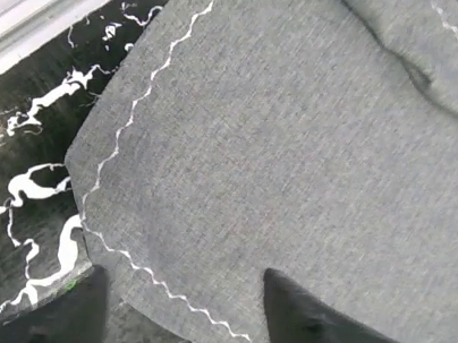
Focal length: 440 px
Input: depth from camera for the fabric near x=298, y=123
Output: 0.321 meters.
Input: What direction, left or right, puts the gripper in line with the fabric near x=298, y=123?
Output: Right.
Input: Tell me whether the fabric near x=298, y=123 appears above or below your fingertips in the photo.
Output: Above.
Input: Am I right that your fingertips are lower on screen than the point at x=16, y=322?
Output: No.
